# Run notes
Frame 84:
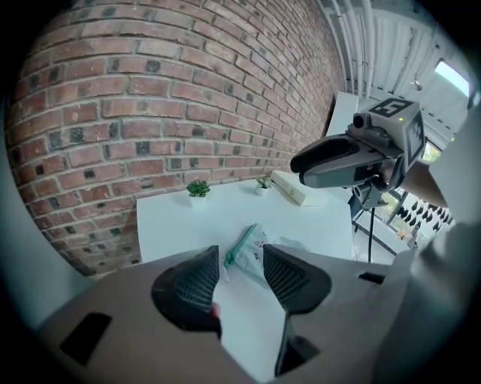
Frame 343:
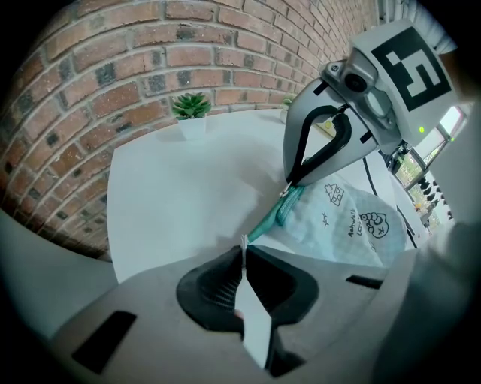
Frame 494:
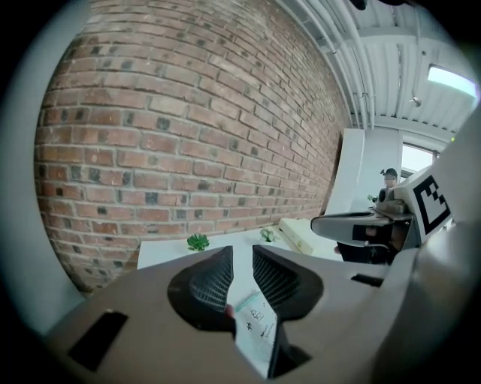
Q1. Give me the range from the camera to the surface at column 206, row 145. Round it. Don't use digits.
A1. Fifteen inches.

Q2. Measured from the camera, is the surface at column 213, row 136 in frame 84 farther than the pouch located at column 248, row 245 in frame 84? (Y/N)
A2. Y.

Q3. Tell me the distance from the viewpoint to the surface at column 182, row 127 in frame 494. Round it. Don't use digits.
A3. Twelve inches.

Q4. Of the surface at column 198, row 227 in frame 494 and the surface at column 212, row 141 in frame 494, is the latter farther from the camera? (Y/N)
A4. N.

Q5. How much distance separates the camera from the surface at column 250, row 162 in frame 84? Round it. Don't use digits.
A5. Twenty-four inches.

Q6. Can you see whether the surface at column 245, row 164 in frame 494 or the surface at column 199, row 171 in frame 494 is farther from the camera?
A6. The surface at column 245, row 164 in frame 494.

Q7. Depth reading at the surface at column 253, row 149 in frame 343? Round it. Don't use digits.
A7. Eight inches.

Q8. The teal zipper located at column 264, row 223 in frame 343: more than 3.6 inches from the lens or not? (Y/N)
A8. Y.

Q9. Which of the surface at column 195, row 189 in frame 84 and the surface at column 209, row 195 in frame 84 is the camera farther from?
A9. The surface at column 209, row 195 in frame 84.

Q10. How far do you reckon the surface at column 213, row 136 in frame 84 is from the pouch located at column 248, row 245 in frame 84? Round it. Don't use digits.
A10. Fifteen inches.

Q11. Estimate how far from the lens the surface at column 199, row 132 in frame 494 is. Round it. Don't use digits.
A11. Fourteen inches.

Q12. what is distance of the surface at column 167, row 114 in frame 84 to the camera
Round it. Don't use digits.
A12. Ten inches.

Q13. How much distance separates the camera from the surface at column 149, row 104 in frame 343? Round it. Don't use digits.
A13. Seven inches.

